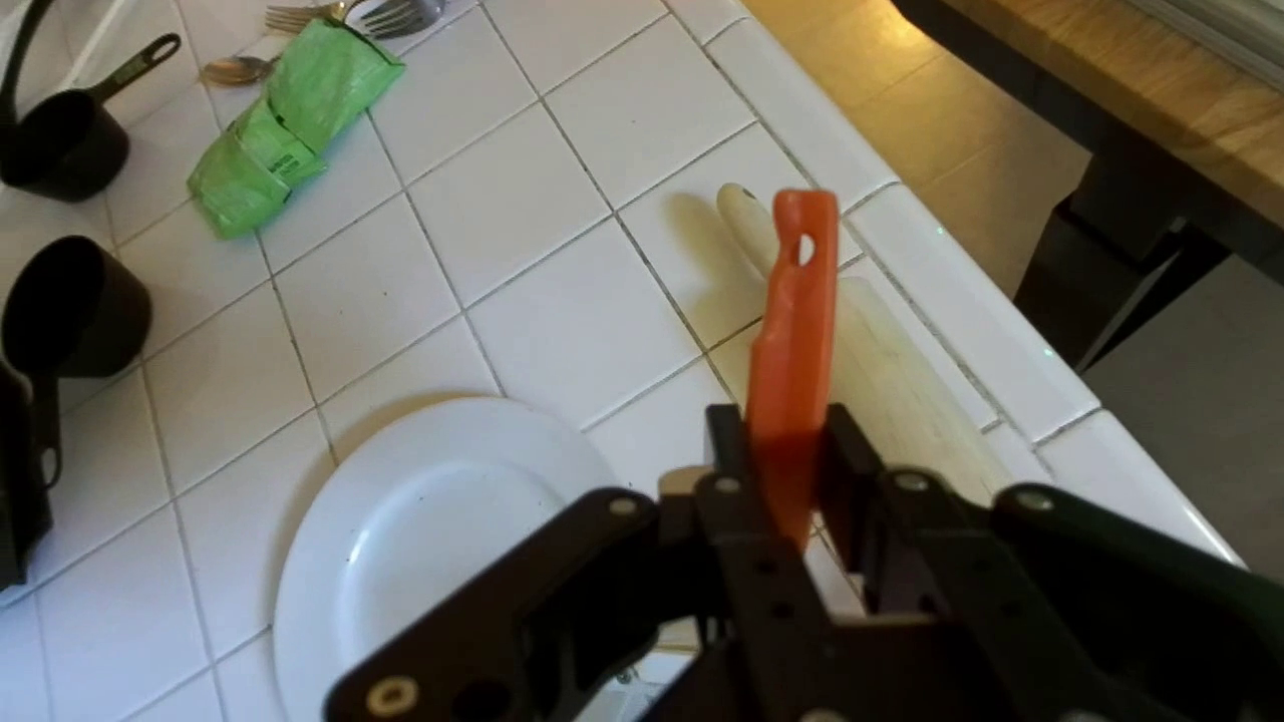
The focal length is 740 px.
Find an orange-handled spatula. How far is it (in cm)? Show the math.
Location: (791, 372)
Endpoints: (749, 366), (831, 372)
Size in pixels = √((831 − 749)² + (372 − 366)²) = 82 px
Actual size ≈ 1.7 cm
Depth = focal length × actual size ÷ size in pixels = 740 × 1.7 ÷ 82 = 15.3 cm
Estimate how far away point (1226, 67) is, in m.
0.482
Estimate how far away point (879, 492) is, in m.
0.127
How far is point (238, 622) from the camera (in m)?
0.431
